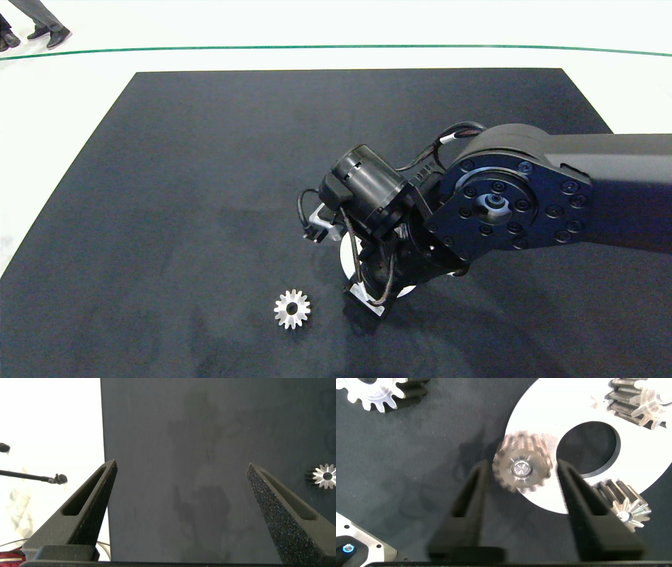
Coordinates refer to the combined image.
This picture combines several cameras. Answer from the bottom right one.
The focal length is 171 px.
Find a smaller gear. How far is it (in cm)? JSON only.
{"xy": [522, 468], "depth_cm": 10.8}
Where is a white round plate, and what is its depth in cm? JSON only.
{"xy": [546, 409], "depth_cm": 12.4}
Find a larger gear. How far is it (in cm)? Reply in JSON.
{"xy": [380, 393], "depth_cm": 10.2}
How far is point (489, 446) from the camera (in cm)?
14.9
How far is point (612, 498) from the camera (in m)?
0.13
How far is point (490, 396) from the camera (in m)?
0.13
